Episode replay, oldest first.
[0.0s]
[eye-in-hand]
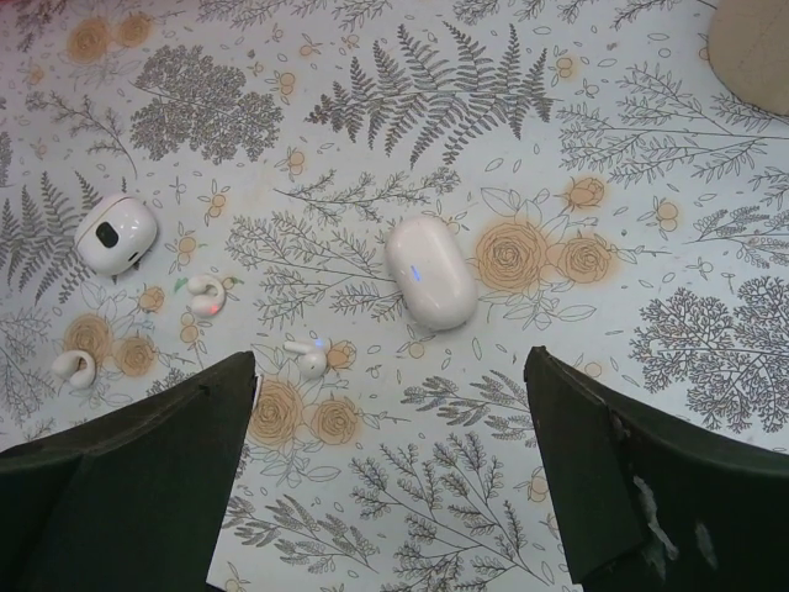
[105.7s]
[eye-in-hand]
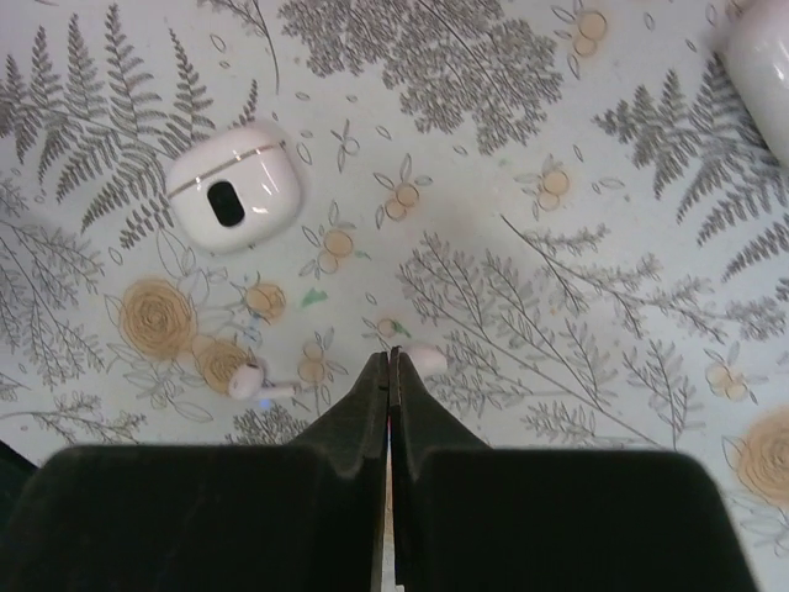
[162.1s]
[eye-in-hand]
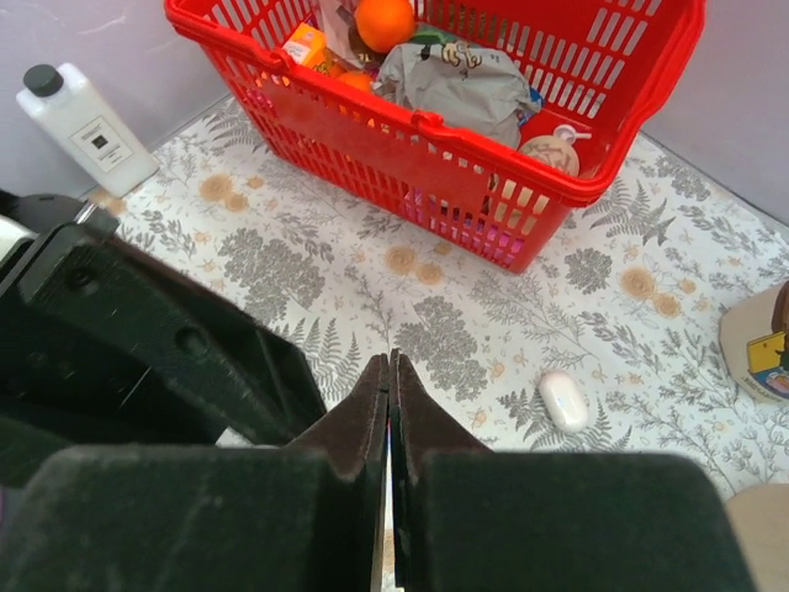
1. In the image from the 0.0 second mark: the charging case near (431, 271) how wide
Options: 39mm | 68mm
39mm
